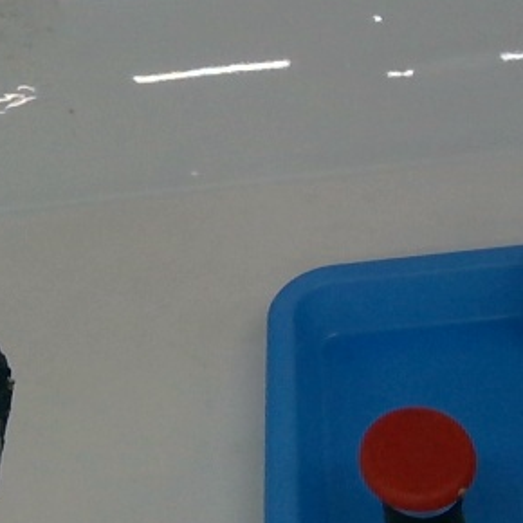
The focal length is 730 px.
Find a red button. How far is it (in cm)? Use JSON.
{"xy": [417, 455], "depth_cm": 23.8}
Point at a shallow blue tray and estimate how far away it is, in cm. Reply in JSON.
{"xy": [440, 330], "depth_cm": 37.6}
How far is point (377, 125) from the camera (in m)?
0.529
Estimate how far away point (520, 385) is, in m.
0.340
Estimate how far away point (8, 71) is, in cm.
54.5
